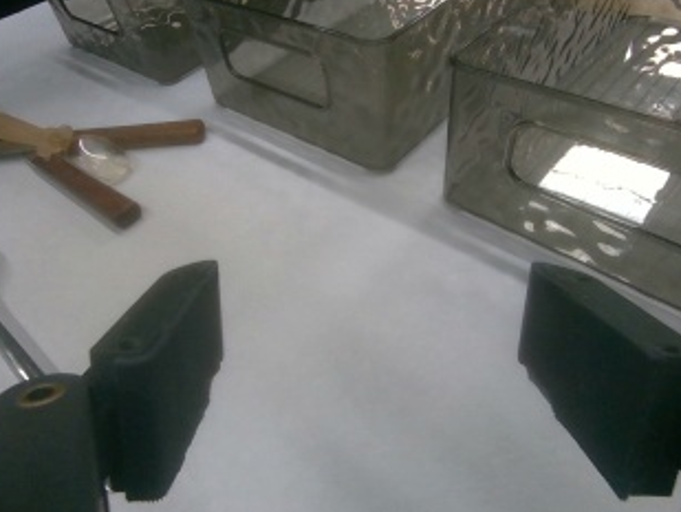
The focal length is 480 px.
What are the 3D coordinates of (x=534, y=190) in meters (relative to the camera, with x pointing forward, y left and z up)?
(0.207, -0.083, 0.028)

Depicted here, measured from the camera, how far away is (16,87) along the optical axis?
0.379 meters

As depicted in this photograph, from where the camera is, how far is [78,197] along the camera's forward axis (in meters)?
0.274

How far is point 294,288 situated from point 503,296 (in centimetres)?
9.4

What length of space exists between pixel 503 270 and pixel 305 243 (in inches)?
3.75

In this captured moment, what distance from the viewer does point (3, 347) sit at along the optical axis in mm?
212

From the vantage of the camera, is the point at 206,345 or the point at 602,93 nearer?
the point at 206,345

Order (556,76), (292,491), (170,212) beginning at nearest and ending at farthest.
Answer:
(292,491)
(170,212)
(556,76)

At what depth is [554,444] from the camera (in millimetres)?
168

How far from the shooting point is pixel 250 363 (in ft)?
0.655

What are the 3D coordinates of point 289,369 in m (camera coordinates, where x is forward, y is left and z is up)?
(0.196, 0.021, -0.047)

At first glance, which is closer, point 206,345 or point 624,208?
point 206,345

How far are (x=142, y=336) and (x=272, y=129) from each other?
0.257m

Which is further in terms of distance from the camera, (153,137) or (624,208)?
(153,137)

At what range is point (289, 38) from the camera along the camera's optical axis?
24.2 centimetres

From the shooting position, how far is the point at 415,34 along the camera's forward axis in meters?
0.227

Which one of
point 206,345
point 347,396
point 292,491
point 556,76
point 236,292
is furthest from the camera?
point 556,76

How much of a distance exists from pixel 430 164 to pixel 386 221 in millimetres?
52

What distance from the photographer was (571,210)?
0.200 meters

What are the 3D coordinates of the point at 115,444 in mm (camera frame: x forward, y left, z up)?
(67, 32, -27)

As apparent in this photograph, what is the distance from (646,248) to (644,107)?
15.3 cm

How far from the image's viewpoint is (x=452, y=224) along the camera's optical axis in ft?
0.794

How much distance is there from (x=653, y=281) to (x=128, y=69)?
38.3 cm
